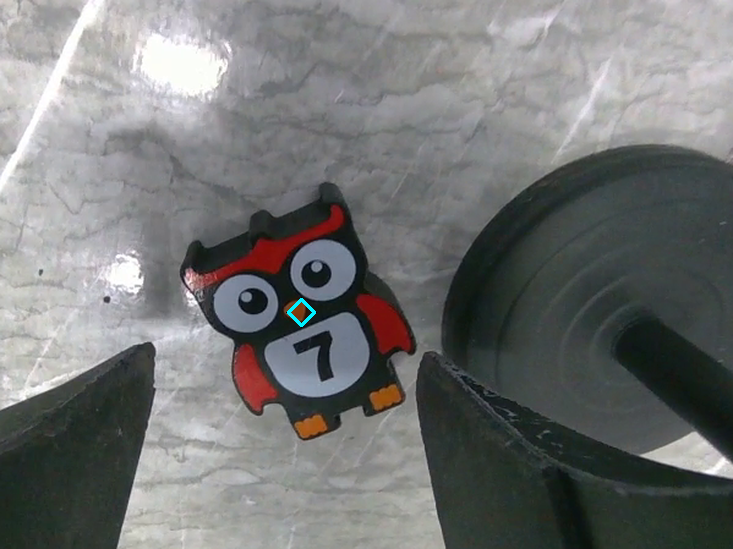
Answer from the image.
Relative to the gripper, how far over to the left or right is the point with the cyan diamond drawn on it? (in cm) Right: 0.4 cm
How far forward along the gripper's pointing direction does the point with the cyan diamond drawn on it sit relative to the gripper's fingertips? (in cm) About 0.8 cm
